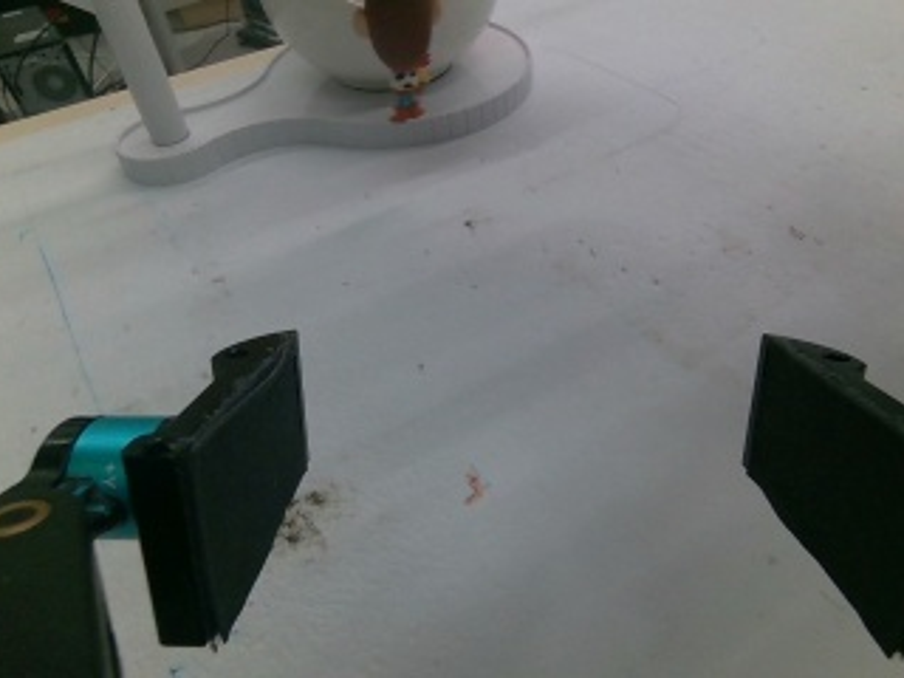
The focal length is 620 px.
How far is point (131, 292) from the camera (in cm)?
26.5
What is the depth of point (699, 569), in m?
0.171
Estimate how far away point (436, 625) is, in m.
0.164
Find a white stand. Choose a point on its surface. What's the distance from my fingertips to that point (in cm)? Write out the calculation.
Where the fingertips would meet: at (518, 379), depth ≈ 11.4 cm
White stand: at (292, 108), depth ≈ 34.7 cm
Forward = object depth − fingertip depth = 34.7 − 11.4 = 23.3 cm
Right of the fingertips ≈ -10.8 cm
Down from the fingertips ≈ -13.8 cm
Distance = √(forward² + right² + down²) = √(23.3² + (-10.8)² + (-13.8)²) = 29.2 cm
